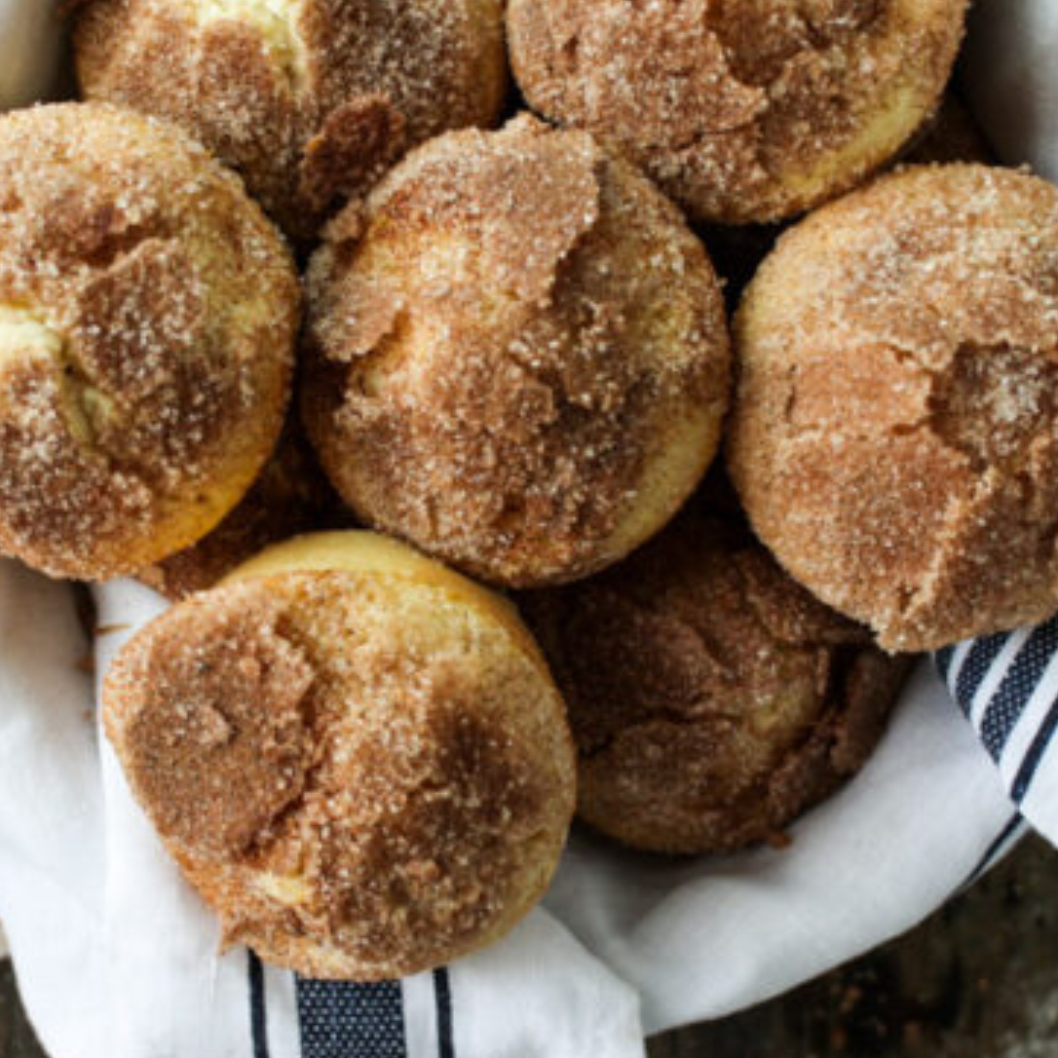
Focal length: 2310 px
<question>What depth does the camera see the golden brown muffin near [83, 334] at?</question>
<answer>I'd say 323 millimeters.</answer>
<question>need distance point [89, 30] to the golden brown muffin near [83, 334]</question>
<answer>Straight line: 70 millimeters.</answer>
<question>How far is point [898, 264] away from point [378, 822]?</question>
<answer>Just about 111 millimeters.</answer>
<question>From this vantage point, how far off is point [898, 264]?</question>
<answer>It's about 340 millimeters away.</answer>
